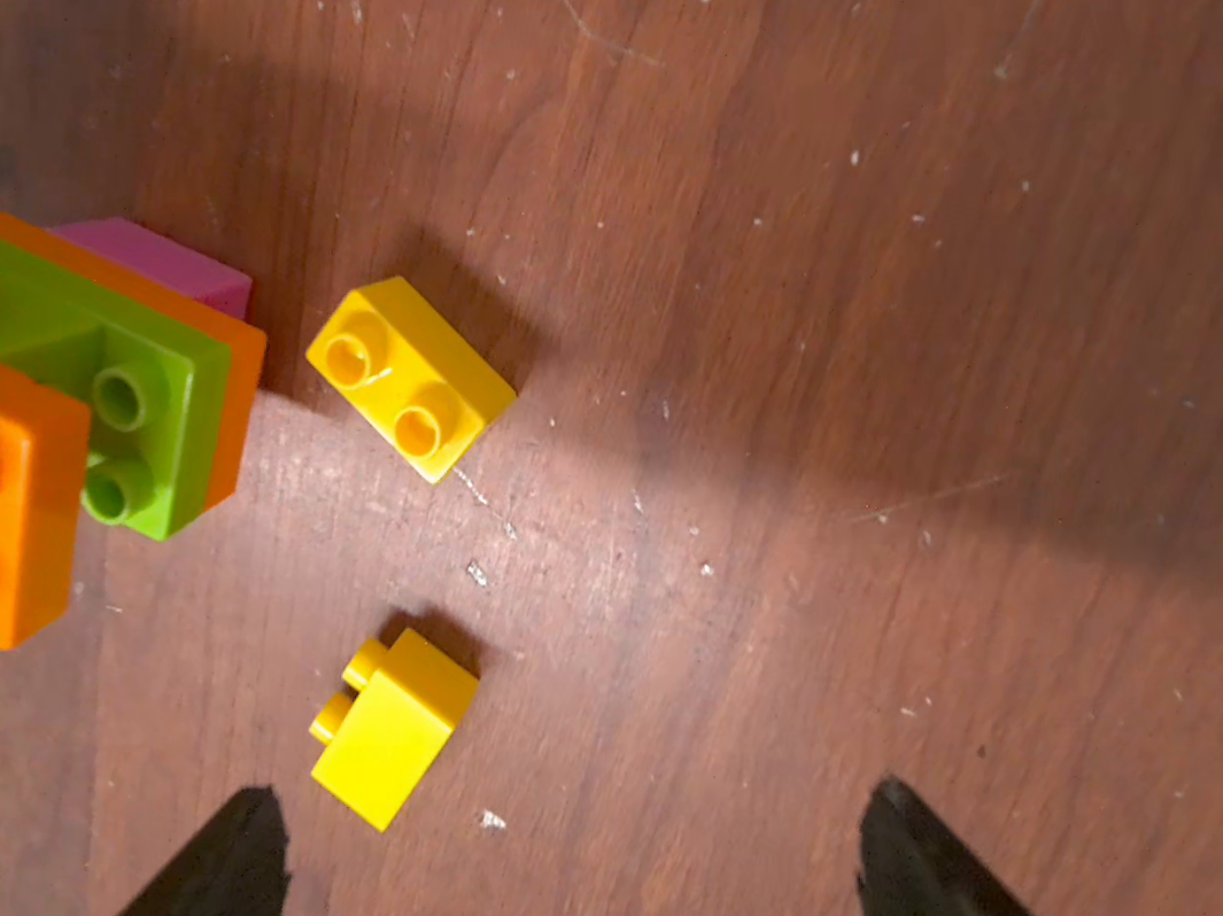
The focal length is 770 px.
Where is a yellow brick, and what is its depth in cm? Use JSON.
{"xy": [387, 351], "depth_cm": 12.9}
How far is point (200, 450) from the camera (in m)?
0.125
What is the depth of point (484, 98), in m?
0.135
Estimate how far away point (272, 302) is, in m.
0.153
